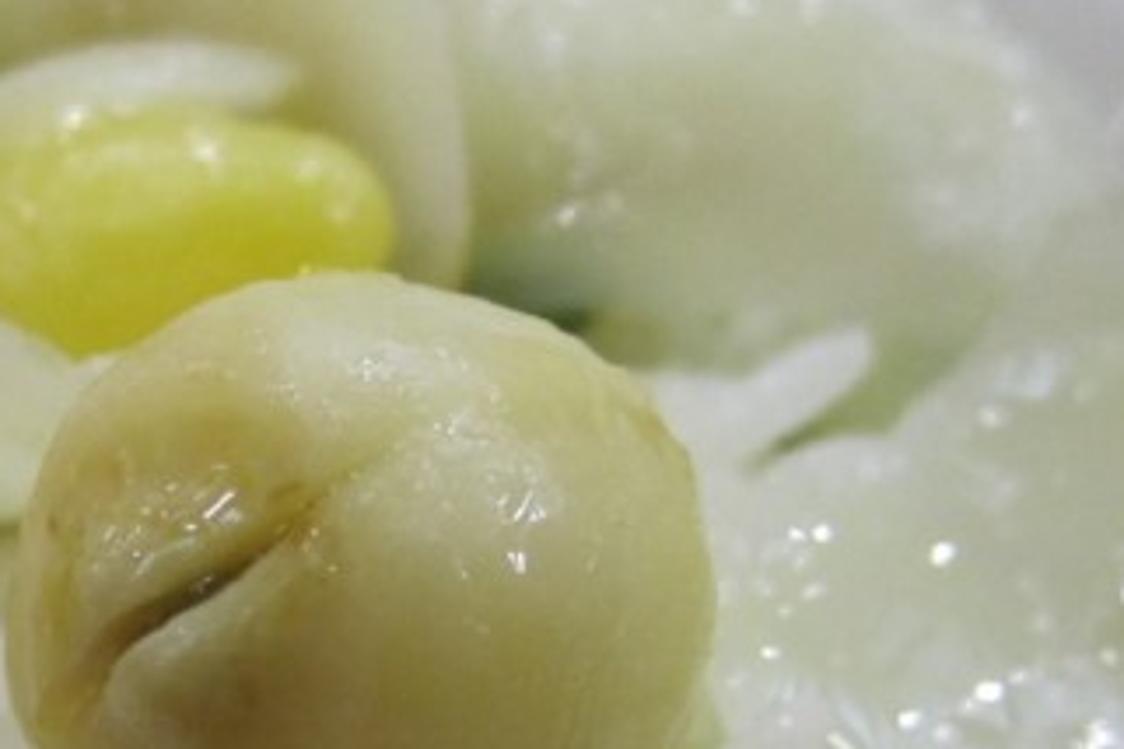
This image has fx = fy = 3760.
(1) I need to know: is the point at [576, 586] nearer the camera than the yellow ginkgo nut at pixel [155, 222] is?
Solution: yep
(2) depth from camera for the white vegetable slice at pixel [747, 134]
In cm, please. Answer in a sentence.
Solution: The white vegetable slice at pixel [747, 134] sits 16.3 cm from the camera.
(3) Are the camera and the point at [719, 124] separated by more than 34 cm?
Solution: nope
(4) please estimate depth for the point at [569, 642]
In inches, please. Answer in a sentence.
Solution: The depth of the point at [569, 642] is 4.8 in.
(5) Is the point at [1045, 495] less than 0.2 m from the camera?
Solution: yep
